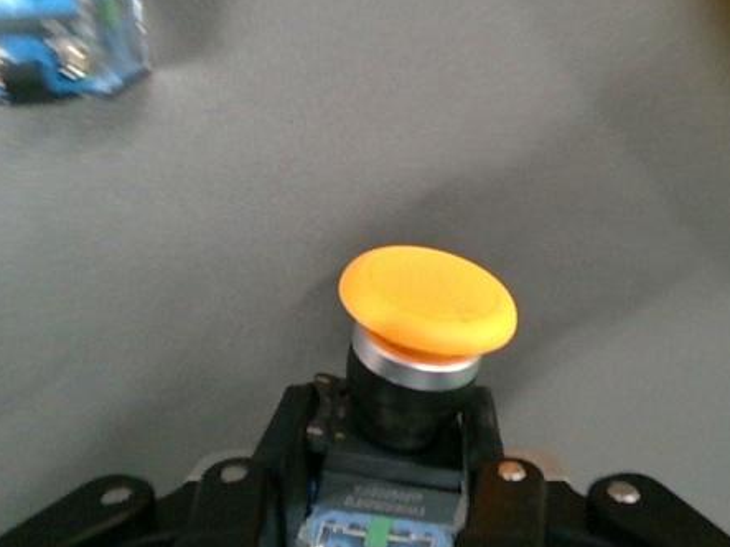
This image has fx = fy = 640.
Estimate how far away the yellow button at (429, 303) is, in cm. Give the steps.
True size ~ 4.0 cm
Edges: (340, 281), (515, 325)
Apparent size = sqrt((515 - 340)**2 + (325 - 281)**2) = 180 px
Distance from the camera = focal length * true size / apparent size = 640 * 4.0 / 180 = 14.2 cm
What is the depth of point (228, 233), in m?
0.17
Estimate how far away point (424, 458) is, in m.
0.14
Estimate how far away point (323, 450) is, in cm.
14.2
